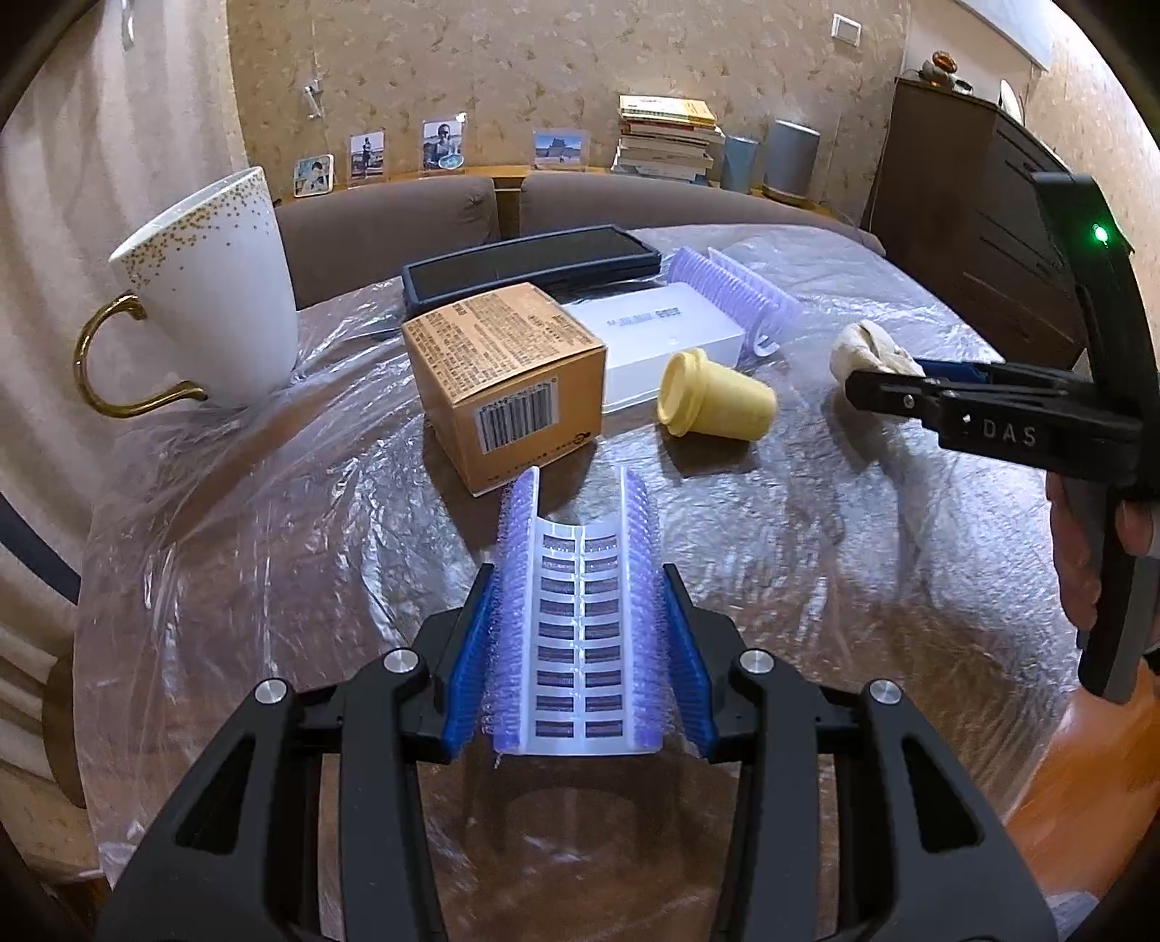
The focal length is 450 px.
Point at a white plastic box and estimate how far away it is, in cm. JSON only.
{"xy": [659, 340], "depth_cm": 18.2}
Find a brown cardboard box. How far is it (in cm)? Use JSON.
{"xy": [506, 371], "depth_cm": 13.3}
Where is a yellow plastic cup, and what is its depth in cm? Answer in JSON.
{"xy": [713, 399], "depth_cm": 16.1}
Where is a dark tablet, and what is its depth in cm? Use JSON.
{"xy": [529, 263], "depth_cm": 23.9}
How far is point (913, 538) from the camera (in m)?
0.151
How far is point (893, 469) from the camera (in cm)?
17.4
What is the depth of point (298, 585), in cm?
13.3
